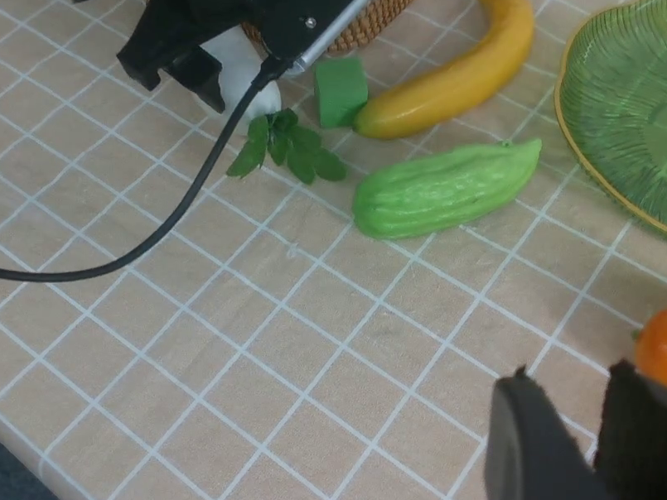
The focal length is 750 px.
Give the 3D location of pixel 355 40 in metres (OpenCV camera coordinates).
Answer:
(0.018, -0.167, 0.603)

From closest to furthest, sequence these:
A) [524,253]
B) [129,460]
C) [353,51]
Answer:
[129,460] < [524,253] < [353,51]

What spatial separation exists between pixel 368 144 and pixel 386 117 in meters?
0.03

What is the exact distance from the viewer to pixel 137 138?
559mm

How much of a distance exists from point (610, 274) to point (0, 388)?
388mm

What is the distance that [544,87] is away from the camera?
587mm

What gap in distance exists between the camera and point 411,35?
0.62 metres

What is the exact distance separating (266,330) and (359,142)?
6.56 inches

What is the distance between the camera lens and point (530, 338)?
47.0cm

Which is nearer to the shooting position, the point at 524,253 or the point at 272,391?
the point at 272,391

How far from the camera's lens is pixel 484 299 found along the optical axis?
485mm

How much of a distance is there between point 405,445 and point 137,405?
160 millimetres

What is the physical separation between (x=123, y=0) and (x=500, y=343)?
1.425 feet

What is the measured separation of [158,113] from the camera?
1.882 feet

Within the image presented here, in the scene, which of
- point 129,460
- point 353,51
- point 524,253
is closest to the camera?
point 129,460

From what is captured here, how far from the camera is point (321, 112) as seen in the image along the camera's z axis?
54.8cm

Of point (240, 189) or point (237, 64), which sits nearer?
point (237, 64)

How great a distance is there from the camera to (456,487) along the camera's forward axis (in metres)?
0.42

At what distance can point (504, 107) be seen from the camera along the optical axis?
575mm

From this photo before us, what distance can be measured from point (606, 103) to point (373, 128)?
175 millimetres

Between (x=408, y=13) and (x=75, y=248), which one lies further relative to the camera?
(x=408, y=13)

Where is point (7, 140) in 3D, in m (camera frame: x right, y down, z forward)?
(-0.249, -0.084, 0.558)

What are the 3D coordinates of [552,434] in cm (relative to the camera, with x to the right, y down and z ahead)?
(2.7, 2.3, 9.5)
